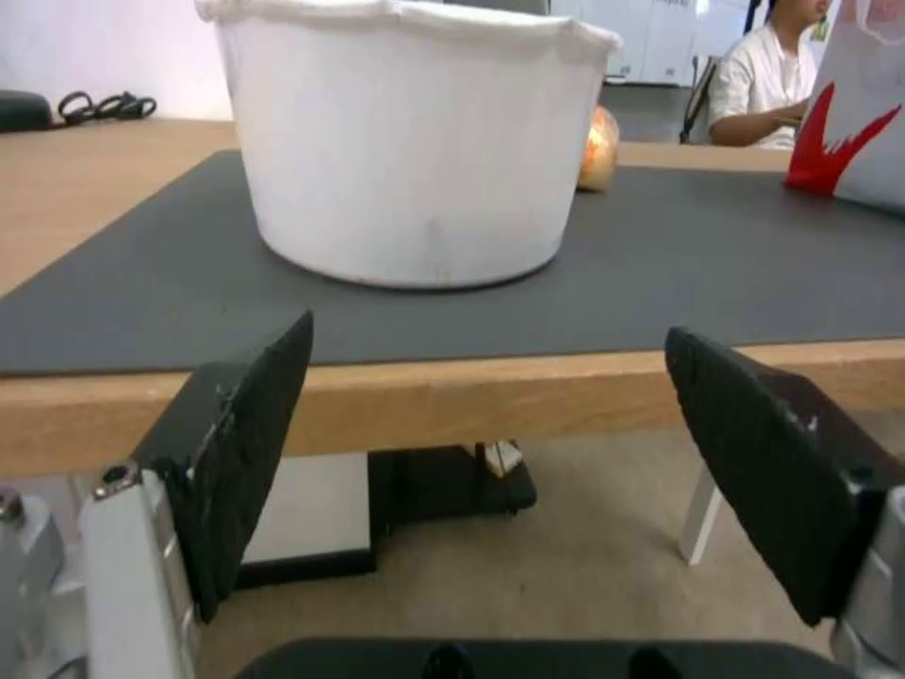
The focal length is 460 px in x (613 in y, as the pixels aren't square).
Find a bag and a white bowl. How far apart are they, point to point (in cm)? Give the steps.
Bag: at (849, 147), depth ≈ 47.7 cm
White bowl: at (413, 135), depth ≈ 20.2 cm
Offset in the image plane ≈ 44.4 cm
Depth offset = 47.7 − 20.2 = 27.5 cm
Straight-line distance = √(offset in the image plane² + depth offset²) = √(44.4² + 27.5²) = 52.2 cm
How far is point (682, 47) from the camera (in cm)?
290.2
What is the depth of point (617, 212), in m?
0.41
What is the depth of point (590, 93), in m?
0.24
